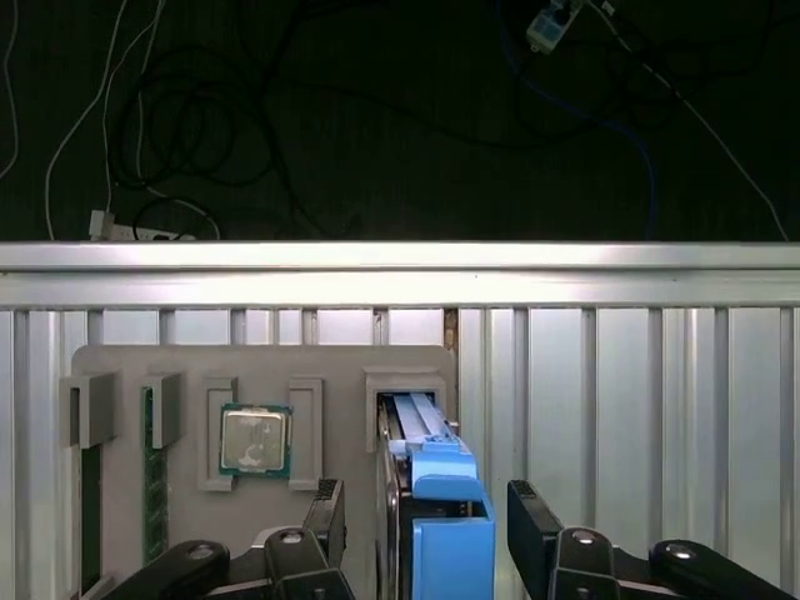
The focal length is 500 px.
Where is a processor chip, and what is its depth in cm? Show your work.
Position in the image: (254, 449)
Edge pixels: (222, 439), (289, 441)
Apparent size = sqrt((289 - 222)^2 + (441 - 439)^2) = 67 px
Actual size ≈ 3.5 cm
Distance from the camera = focal length * actual size / apparent size = 500 * 3.5 / 67 = 26.1 cm
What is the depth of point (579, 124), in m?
1.13
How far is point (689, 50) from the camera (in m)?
1.13
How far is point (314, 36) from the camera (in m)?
1.10
